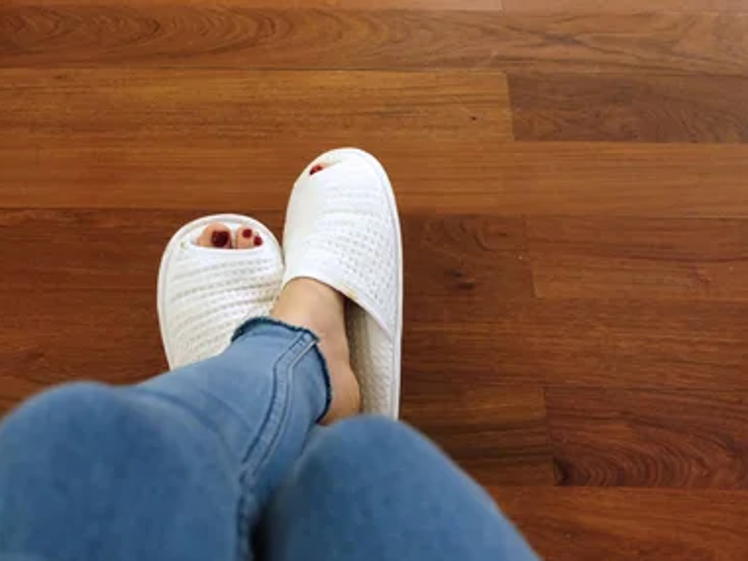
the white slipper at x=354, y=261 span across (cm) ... 10.5
